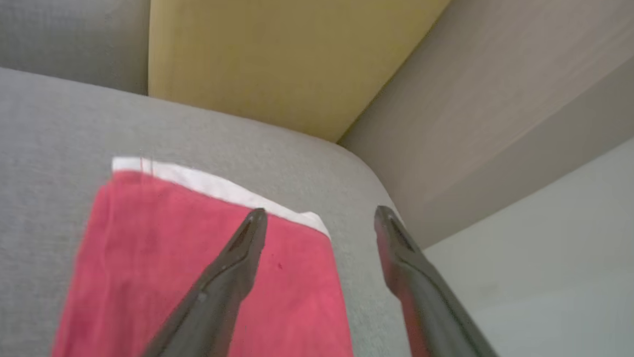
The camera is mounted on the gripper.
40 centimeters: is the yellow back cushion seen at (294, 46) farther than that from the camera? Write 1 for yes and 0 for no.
0
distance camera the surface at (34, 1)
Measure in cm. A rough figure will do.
28 centimeters
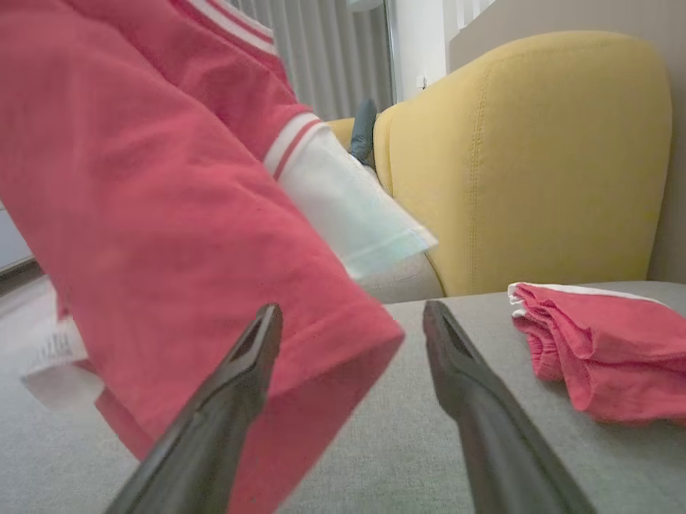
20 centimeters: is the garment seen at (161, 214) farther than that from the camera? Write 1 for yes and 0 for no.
0
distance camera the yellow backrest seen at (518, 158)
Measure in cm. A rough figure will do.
49 centimeters
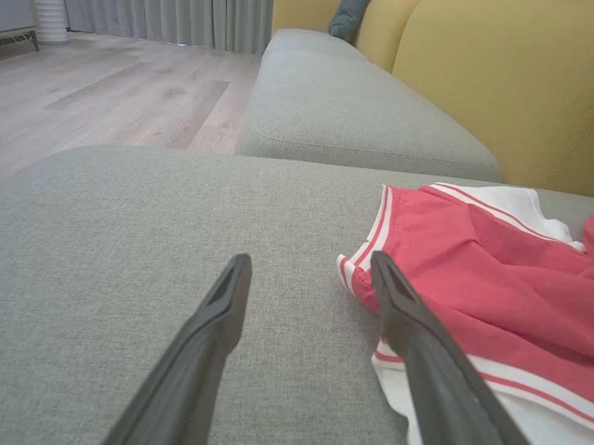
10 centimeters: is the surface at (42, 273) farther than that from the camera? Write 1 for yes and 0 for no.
1
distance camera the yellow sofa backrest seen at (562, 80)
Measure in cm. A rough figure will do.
55 centimeters
